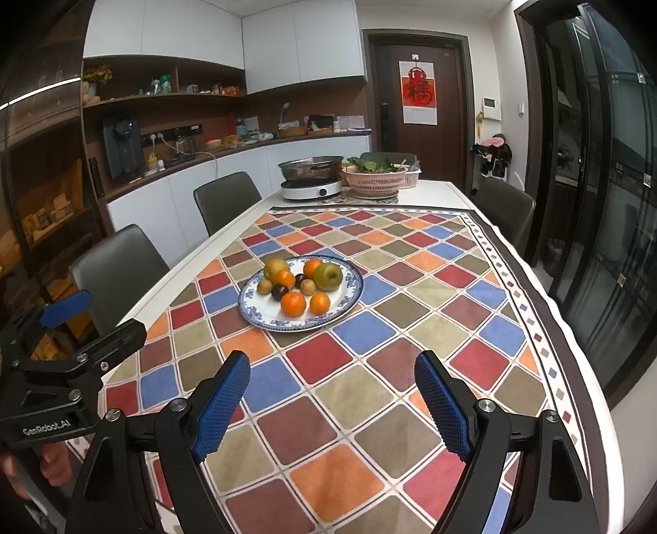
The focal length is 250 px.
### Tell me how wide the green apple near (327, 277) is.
51 mm

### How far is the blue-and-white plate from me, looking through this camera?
401 mm

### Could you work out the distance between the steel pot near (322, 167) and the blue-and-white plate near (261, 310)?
630 mm

